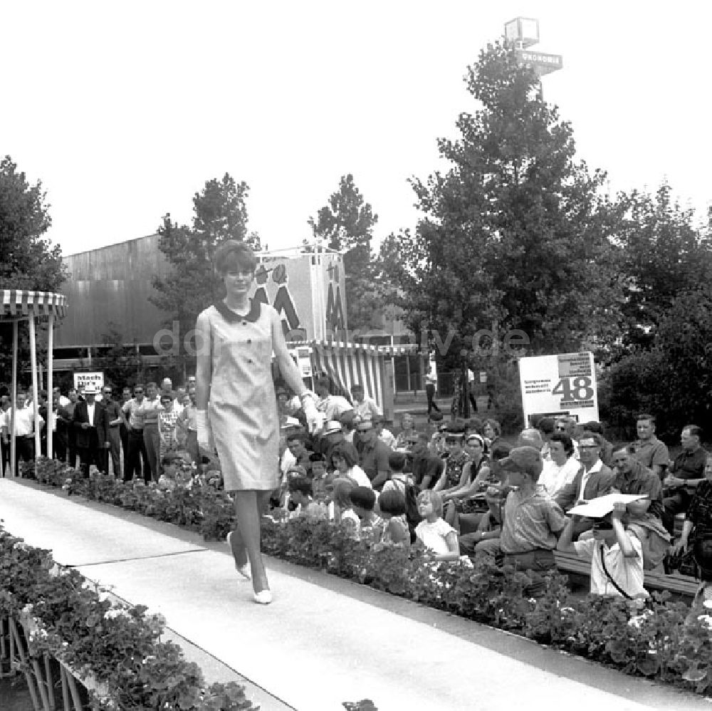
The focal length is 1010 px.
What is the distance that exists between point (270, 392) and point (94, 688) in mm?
1728

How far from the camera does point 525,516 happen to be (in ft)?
19.6

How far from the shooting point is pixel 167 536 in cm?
789

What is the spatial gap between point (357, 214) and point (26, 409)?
33.2 m

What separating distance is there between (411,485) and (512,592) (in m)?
3.97

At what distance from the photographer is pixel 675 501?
30.0 ft

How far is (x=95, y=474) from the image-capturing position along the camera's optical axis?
11031 mm

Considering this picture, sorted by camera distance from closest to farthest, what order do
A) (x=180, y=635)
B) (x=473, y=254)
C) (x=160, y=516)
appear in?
(x=180, y=635) → (x=160, y=516) → (x=473, y=254)

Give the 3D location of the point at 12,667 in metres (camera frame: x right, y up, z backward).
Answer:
(-2.15, -1.95, -6.35)

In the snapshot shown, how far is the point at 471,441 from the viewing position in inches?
406

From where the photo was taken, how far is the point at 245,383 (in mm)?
5184

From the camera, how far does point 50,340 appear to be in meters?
13.6

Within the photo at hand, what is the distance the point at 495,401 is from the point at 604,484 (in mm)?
13314

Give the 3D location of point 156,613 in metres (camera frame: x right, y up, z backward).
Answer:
(-0.90, -1.17, -4.61)

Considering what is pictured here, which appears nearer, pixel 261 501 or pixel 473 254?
pixel 261 501

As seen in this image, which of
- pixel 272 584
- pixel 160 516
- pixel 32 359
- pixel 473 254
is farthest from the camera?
pixel 473 254

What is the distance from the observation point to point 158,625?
4.21m

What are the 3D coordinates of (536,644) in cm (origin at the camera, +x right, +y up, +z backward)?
(79, -127, -445)

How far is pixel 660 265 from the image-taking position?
25734 mm

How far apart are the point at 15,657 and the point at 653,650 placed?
455 cm

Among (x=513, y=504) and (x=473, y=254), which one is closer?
(x=513, y=504)

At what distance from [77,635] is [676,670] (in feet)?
8.59

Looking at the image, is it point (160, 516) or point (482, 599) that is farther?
point (160, 516)
